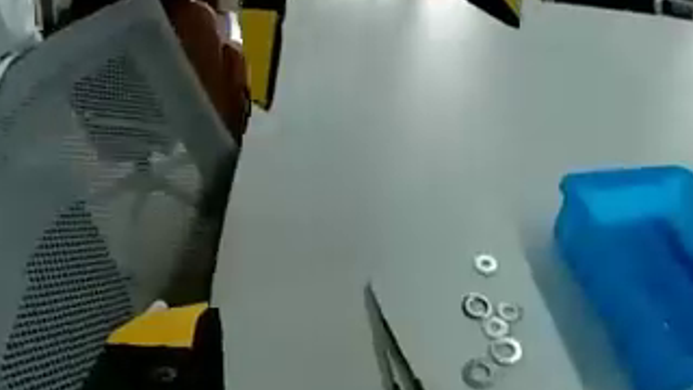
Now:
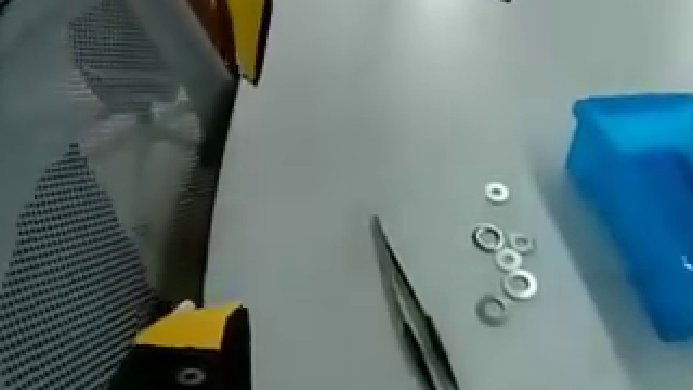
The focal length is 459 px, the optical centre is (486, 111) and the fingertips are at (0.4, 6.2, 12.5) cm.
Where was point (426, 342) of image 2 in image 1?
out of view
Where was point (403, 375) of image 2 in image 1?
out of view
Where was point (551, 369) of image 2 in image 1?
out of view
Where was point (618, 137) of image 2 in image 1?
[605, 210]
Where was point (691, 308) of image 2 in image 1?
[673, 372]
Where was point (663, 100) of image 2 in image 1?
[650, 173]
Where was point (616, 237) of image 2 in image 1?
[601, 305]
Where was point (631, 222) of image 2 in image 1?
[614, 291]
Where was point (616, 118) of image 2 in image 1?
[603, 191]
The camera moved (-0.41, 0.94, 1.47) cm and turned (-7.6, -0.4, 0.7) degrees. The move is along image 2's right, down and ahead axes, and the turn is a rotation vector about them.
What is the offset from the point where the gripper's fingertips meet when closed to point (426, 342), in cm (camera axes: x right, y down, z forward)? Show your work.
Same point in image 1: out of view, so can't triangulate
Estimated depth ≈ 20.9 cm
Right of the camera ≈ -3.0 cm
Down from the camera ≈ 11.6 cm
From the fingertips = (right, down, depth) - fingertips = (-3.0, 11.6, 20.9) - (0.4, 6.2, 12.5) = (-3.4, 5.4, 8.4) cm
If I closed now, would that point be between the fingertips? no
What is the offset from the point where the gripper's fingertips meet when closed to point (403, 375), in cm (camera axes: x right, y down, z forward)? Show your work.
Same point in image 1: out of view, so can't triangulate
Estimated depth ≈ 19.2 cm
Right of the camera ≈ -4.0 cm
Down from the camera ≈ 12.7 cm
From the fingertips = (right, down, depth) - fingertips = (-4.0, 12.7, 19.2) - (0.4, 6.2, 12.5) = (-4.4, 6.5, 6.7) cm
If I closed now, would that point be between the fingertips? no
